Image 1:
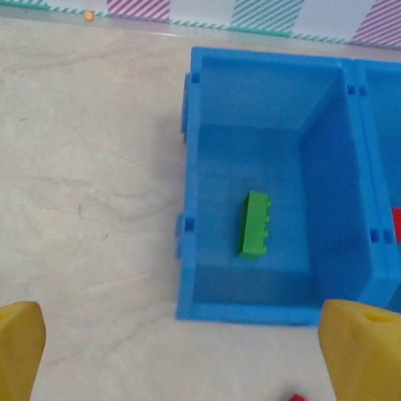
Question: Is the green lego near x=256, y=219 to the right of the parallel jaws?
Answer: yes

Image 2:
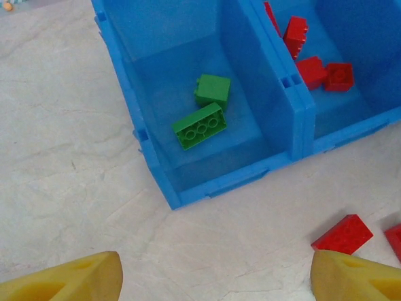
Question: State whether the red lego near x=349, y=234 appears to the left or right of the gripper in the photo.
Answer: right

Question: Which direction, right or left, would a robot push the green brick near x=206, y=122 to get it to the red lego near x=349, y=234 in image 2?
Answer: right

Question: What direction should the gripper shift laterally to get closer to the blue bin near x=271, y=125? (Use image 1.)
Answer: right

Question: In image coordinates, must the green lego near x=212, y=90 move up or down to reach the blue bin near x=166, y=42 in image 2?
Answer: up

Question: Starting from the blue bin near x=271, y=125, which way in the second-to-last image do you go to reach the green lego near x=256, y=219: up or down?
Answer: down

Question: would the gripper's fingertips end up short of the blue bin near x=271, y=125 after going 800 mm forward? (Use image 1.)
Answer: no

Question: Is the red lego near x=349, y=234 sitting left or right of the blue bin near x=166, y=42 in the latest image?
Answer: right

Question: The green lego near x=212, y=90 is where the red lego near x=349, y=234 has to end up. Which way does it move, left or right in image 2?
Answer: left

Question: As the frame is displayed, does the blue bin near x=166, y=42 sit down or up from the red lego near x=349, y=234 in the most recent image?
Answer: up

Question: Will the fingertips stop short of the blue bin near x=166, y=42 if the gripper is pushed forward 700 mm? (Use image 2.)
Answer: no

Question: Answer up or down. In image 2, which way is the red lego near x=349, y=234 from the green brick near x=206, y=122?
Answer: down

